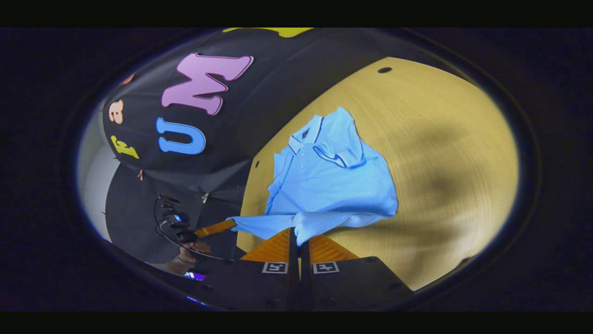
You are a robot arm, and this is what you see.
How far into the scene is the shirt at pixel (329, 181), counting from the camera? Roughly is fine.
Roughly 32 centimeters.
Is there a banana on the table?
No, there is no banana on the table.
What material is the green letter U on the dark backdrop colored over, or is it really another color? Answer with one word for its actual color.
Blue
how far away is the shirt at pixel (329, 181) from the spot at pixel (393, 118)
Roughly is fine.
Roughly 20 centimeters.
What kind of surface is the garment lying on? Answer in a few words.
A light wood-look tabletop
